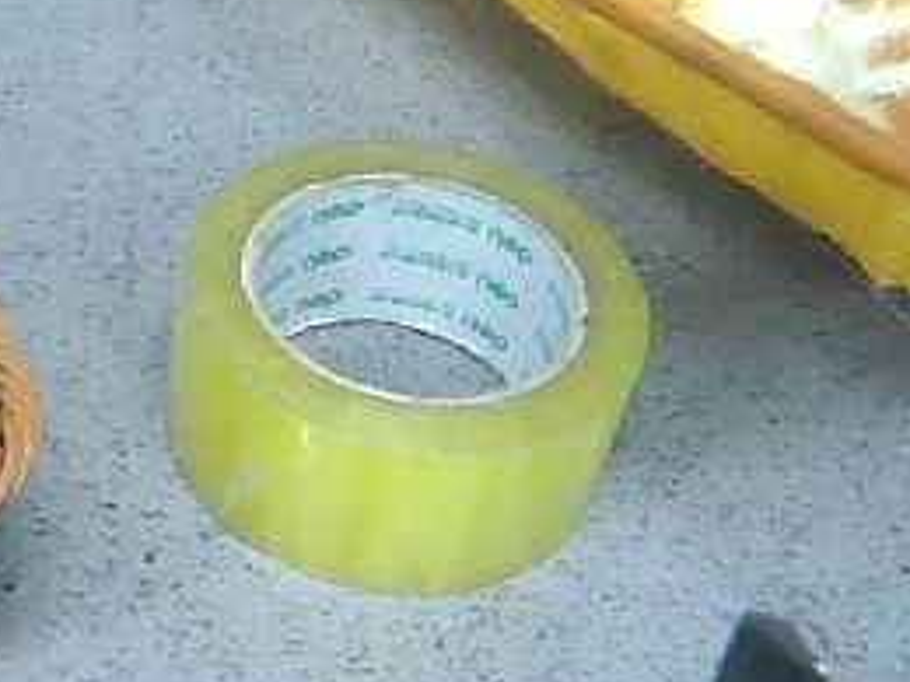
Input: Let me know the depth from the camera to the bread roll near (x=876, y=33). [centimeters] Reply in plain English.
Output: The distance between the lens and the bread roll near (x=876, y=33) is 47.9 cm.
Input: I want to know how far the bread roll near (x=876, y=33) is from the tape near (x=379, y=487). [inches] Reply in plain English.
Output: As the crow flies, the bread roll near (x=876, y=33) to the tape near (x=379, y=487) is 8.6 in.
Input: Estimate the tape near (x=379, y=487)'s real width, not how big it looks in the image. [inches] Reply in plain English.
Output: A grasp on the tape near (x=379, y=487) requires a jaw opening of about 4.0 in.
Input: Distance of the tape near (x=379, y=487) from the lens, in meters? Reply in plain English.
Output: From where the picture was taken, the tape near (x=379, y=487) is about 0.372 m away.
